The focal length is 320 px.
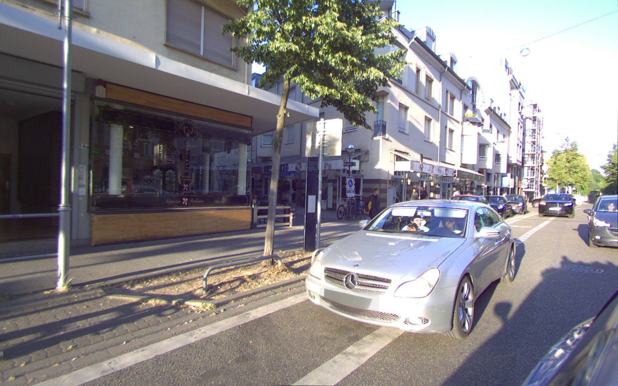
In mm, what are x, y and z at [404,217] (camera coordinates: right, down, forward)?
(1814, 490, 5849)

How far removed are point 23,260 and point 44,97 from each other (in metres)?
3.71

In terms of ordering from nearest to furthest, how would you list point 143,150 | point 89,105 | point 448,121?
1. point 89,105
2. point 143,150
3. point 448,121

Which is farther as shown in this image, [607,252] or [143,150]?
[143,150]

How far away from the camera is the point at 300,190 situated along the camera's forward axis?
23.9 metres

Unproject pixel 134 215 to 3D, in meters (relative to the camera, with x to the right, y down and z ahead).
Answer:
(-4.17, 0.62, 7.81)

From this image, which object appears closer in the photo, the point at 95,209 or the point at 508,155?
the point at 95,209

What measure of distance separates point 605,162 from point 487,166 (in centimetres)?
4635

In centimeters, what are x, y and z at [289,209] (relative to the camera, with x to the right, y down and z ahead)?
(-60, 73, 1218)

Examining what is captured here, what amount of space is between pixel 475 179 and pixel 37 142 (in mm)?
33411

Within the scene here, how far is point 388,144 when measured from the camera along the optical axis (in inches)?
697

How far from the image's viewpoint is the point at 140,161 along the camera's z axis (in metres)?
17.2

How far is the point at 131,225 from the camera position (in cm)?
778

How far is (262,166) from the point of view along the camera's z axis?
27.2 m

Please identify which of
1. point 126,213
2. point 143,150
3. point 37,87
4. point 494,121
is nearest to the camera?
point 37,87

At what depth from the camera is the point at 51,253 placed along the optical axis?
6333 mm

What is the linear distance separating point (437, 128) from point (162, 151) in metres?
18.7

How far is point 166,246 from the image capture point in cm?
749

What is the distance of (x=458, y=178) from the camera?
27320mm

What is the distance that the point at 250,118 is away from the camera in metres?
10.5

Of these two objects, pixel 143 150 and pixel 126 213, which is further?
pixel 143 150

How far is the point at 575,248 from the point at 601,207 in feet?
6.31

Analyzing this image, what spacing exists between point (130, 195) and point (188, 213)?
1826 mm
